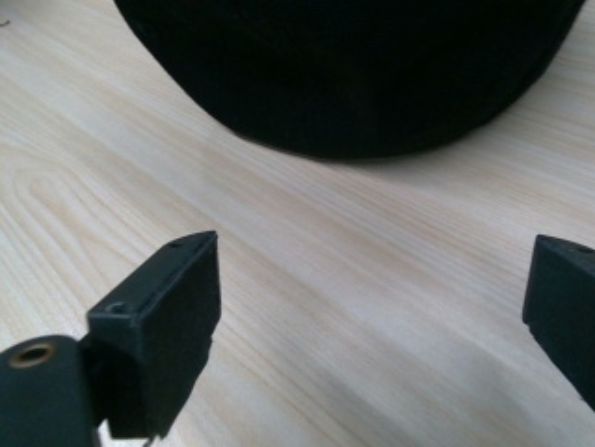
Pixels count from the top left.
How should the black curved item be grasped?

Pinch it gently by its near edge and lift slowly, since it may be soft.

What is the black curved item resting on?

It is resting on a pale surface with a wood-grain pattern.

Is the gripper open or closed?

It is open.

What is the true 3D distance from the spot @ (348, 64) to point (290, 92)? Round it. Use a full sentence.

The estimated distance from point (290, 92) to the spot @ (348, 64) is 3 centimetres.

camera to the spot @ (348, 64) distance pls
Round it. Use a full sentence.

By my estimate, the spot @ (348, 64) is 13 centimetres from the camera.

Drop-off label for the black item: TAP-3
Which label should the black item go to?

TAP-3

